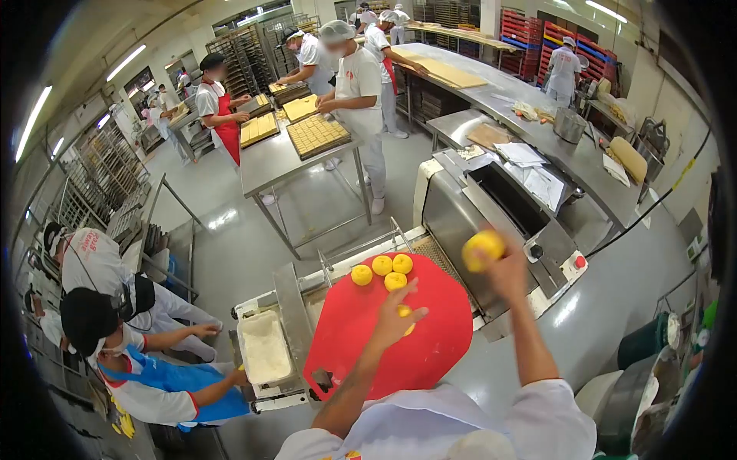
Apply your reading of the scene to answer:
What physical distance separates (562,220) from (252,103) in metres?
2.813

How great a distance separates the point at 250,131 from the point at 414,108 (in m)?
1.618

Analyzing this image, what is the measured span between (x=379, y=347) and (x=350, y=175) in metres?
1.728

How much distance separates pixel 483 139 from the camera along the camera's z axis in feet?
4.027

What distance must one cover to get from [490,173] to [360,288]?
0.548 meters

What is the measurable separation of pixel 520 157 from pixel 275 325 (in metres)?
1.420

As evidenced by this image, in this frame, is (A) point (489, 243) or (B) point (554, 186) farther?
(B) point (554, 186)

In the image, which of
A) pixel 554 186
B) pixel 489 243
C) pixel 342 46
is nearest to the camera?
pixel 489 243

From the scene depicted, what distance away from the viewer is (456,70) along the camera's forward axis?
5.466 feet

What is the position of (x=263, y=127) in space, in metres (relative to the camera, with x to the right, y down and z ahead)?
(-0.754, -0.711, 1.493)

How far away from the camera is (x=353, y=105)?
1315mm

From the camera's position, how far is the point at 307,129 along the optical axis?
1.339 m

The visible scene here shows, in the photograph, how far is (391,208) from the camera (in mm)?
2173

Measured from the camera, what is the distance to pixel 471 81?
1.520 metres

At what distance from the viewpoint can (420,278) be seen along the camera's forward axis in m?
0.616

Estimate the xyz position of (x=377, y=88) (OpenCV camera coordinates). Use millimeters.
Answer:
(61, -794, 1212)

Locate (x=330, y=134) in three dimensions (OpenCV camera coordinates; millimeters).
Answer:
(-209, -516, 1260)

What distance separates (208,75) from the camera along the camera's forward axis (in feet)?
4.274

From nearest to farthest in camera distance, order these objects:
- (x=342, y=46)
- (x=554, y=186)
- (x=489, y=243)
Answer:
(x=489, y=243), (x=554, y=186), (x=342, y=46)

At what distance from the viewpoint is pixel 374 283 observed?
0.650 meters

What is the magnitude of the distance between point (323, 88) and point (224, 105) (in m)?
0.879
